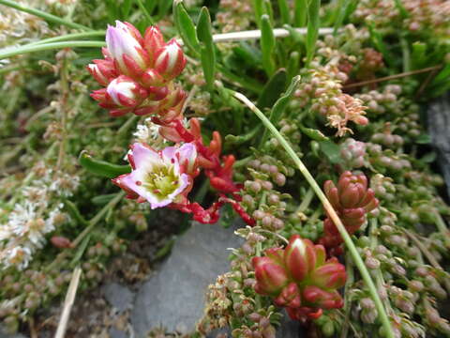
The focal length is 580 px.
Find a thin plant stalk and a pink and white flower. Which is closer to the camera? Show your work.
Thin plant stalk: pixel (87, 229), depth ≈ 12.8 cm
Pink and white flower: pixel (158, 174), depth ≈ 10.5 cm
Comparison: 10.5 < 12.8
Closer to the camera: pink and white flower
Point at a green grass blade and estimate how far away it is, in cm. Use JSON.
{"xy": [206, 47], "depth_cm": 11.2}
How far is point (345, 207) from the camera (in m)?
0.10
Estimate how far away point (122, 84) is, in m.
0.10
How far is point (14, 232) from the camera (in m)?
0.12
